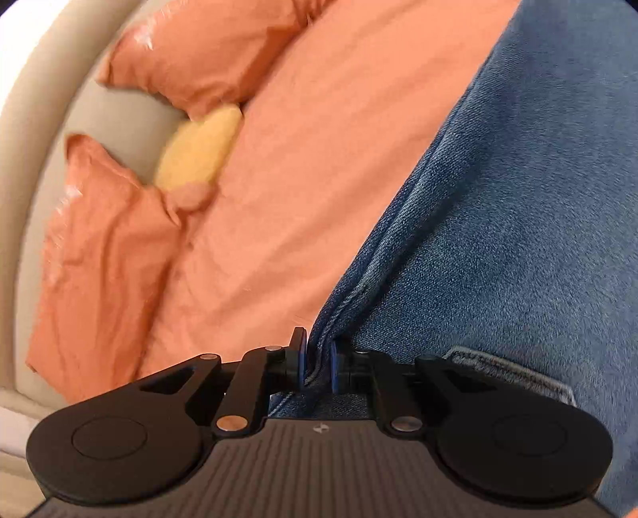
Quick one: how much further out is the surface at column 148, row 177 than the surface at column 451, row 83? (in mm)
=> Approximately 451 mm.
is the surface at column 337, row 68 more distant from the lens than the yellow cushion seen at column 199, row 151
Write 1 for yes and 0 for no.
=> 0
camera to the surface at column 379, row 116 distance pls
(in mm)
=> Approximately 283 mm.
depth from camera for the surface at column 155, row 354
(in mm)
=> Approximately 526 mm.
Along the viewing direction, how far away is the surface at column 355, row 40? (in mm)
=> Approximately 360 mm.
